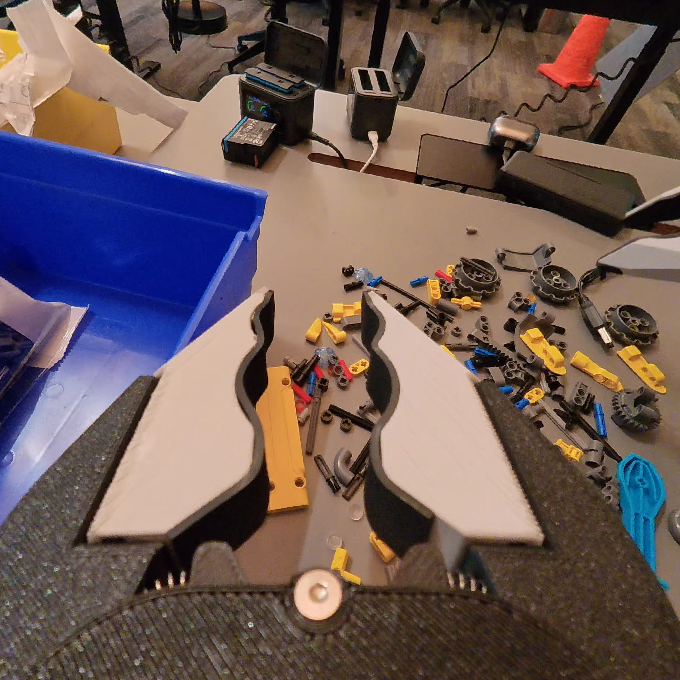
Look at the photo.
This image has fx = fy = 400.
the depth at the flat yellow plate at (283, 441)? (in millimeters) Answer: 234 millimetres
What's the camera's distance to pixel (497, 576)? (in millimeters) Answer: 59 millimetres
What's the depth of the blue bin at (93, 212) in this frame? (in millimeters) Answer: 244 millimetres
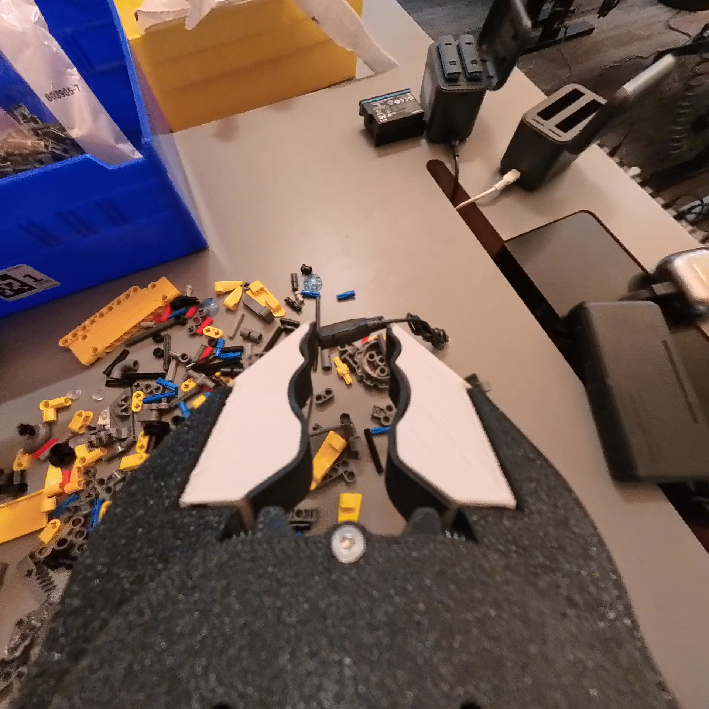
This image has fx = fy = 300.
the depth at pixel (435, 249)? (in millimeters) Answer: 271 millimetres
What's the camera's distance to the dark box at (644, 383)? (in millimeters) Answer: 205 millimetres
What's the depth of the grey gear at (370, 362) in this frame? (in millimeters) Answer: 226 millimetres
